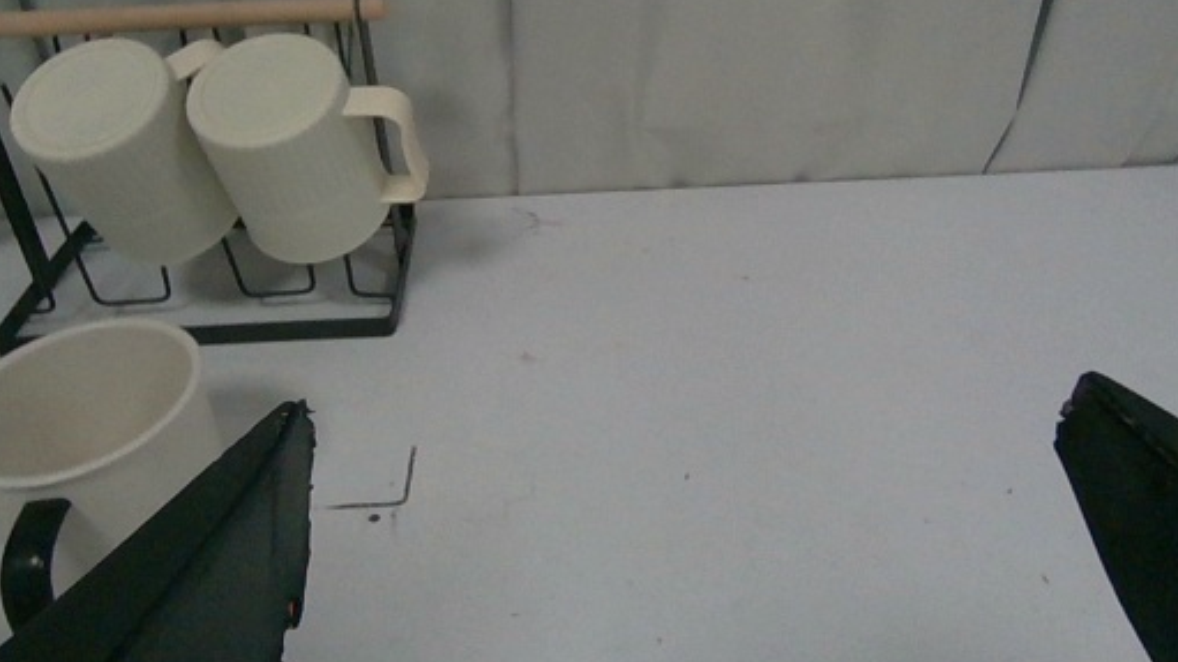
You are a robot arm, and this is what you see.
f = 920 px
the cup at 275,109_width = 9.4 centimetres
